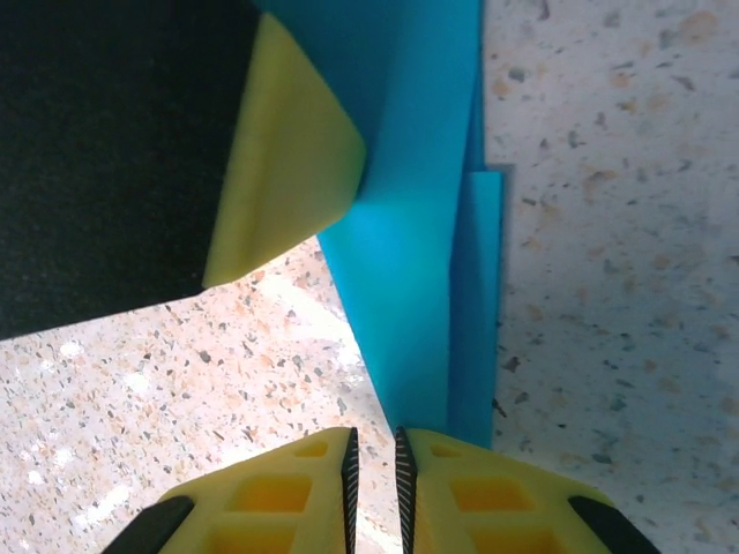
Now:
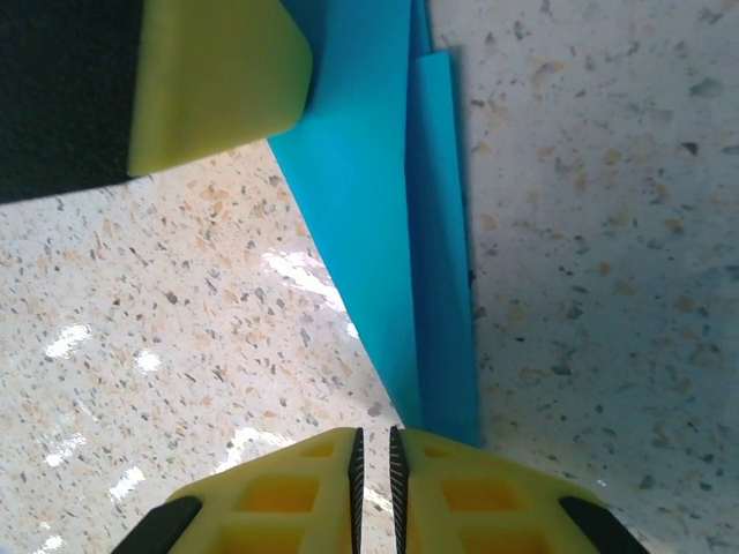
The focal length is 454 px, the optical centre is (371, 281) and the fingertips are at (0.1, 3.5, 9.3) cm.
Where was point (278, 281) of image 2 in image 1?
[318, 350]
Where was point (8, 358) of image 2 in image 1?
[28, 400]
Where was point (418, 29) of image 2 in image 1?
[473, 148]
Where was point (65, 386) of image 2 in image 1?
[85, 432]
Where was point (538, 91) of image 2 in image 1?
[590, 196]
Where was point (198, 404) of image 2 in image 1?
[224, 462]
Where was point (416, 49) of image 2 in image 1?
[470, 164]
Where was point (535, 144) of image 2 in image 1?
[584, 245]
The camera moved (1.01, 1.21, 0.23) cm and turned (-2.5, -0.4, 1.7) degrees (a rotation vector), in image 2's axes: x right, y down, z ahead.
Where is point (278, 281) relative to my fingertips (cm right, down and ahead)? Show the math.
Same point in image 1: (318, 350)
Lens distortion: small
Without the rotation = (318, 350) rotated by (2.5, 0.4, -1.7) degrees = (323, 331)
Parallax in y = 331 - 281 = 50 px
Pixels from centre = 331 - 281 = 50 px
Depth = (focal length * move down - pixels from centre * move ahead) / parallax = (454 * 1.21 - 50 * 0.23) / 50 = (549.34 - 11.5) / 50 = 537.84 / 50 = 10.8 cm
Right of the camera = (x - centre x) * depth / focal length = (278 - 371) * 10.8 / 454 = -2.2 cm
Down from the camera = (y - centre y) * depth / focal length = (281 - 281) * 10.8 / 454 = 0.0 cm
Offset = (right, down, depth) - fingertips = (-2.2, 0.0, 10.8) - (0.1, 3.5, 9.3) = (-2.3, -3.5, 1.5) cm
Would the fingertips close on that exact spot? no
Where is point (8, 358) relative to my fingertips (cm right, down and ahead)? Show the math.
Same point in image 1: (28, 400)
Lens distortion: small
Without the rotation = (28, 400) rotated by (2.5, 0.4, -1.7) degrees = (40, 388)
Parallax in x = 40 - 8 = 32 px
Pixels from centre = 40 - 371 = -331 px
Depth = (focal length * move right - pixels from centre * move ahead) / parallax = (454 * 1.01 - (-331) * 0.23) / 32 = (458.54 - (-76.13)) / 32 = 534.67 / 32 = 16.7 cm
Right of the camera ~ -13.5 cm
Down from the camera ~ 2.9 cm
Offset = (right, down, depth) - fingertips = (-13.5, 2.9, 16.7) - (0.1, 3.5, 9.3) = (-13.6, -0.6, 7.4) cm
Would the fingertips close on that exact spot? no
